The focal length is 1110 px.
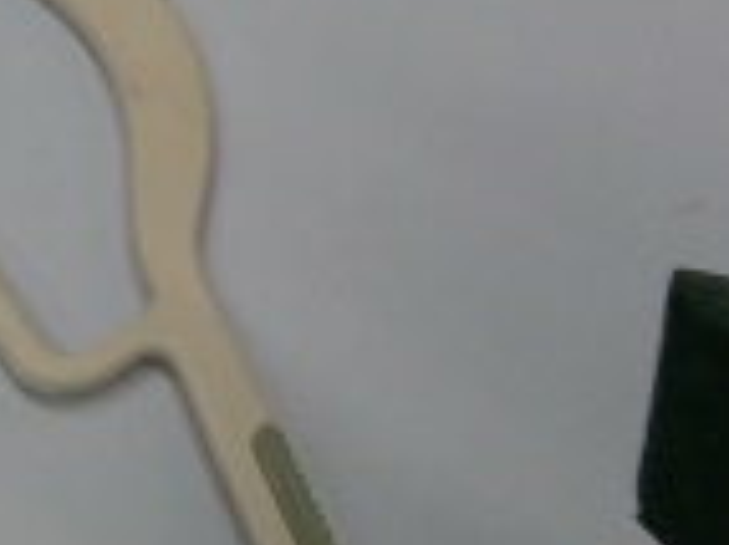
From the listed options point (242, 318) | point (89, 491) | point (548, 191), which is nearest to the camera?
point (89, 491)

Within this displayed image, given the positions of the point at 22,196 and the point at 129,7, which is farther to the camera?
the point at 129,7

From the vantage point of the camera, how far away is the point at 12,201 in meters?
0.199

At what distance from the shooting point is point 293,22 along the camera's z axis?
0.230 m

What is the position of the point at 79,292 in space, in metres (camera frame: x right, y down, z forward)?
(-0.050, 0.004, 0.189)

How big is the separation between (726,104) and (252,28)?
93mm

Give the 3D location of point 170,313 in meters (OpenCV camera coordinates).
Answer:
(-0.033, 0.007, 0.187)

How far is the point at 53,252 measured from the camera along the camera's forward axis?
0.636ft

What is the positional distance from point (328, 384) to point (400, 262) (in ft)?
0.091

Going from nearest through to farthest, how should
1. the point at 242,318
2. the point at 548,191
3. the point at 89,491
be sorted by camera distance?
the point at 89,491 < the point at 242,318 < the point at 548,191

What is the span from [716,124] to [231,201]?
9.2 cm

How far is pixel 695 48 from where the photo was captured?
23.3 centimetres

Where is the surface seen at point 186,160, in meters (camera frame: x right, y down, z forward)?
(-0.034, -0.021, 0.205)

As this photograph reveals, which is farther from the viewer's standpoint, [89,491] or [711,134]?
[711,134]

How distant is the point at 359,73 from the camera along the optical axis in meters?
0.223

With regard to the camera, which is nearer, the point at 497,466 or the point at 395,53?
the point at 497,466

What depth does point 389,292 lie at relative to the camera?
195 mm

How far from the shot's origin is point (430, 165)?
0.211 meters

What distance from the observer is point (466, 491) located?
6.92 inches

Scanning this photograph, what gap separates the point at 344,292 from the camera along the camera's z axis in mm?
194

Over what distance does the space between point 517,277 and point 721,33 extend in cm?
7.5

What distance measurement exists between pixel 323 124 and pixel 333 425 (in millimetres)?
64
